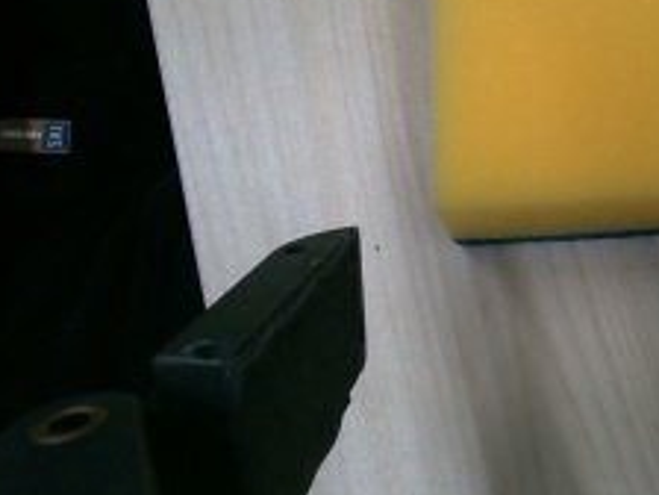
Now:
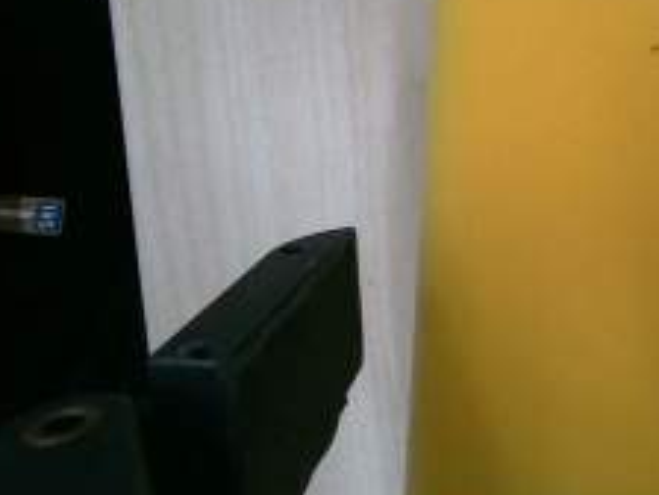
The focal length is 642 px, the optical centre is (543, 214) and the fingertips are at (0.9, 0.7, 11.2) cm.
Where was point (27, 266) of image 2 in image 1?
[38, 182]
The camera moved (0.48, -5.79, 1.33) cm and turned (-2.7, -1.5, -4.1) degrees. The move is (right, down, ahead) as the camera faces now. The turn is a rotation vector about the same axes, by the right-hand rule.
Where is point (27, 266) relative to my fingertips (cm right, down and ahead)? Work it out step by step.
Match in image 1: (38, 182)
Lens distortion: small
Without the rotation = (38, 182) rotated by (2.7, 1.5, 4.1) degrees = (67, 118)
Disparity in y = 118 - 266 = -148 px
Pixels from centre = 118 - 214 = -96 px
Depth = (focal length * move down - pixels from centre * move ahead) / disparity = (642 * (-5.79) - (-96) * 1.33) / (-148) = (-3717.18 - (-127.68)) / (-148) = -3589.5 / (-148) = 24.3 cm
Right of the camera ~ -19.7 cm
Down from the camera ~ 2.0 cm
From the fingertips = (right, down, depth) - fingertips = (-19.7, 2.0, 24.3) - (0.9, 0.7, 11.2) = (-20.6, 1.3, 13.1) cm
Between the fingers? no
